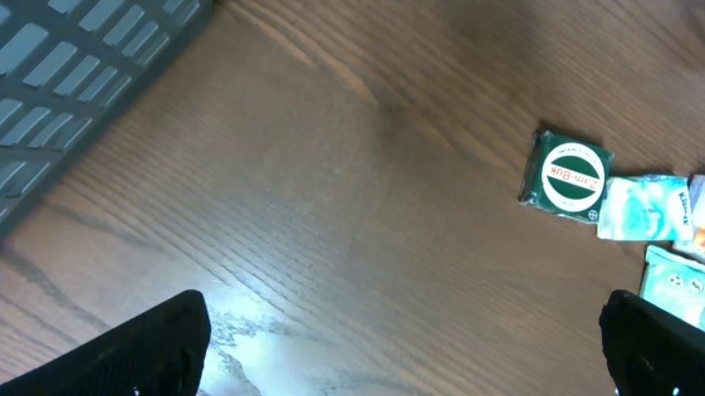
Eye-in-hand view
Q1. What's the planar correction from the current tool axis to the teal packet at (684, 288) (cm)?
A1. You'd move 24.2 cm right and 17.0 cm down.

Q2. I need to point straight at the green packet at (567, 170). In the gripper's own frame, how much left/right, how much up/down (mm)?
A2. Shift 134 mm right and 73 mm down.

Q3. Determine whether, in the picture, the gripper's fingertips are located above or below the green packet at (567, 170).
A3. The gripper's fingertips appear below the green packet at (567, 170) in the picture.

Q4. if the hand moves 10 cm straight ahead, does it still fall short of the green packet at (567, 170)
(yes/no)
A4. yes

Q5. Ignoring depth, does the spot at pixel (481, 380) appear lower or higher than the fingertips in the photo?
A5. The spot at pixel (481, 380) is lower in the photo.

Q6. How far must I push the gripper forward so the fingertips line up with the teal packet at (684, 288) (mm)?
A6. Roughly 196 mm.

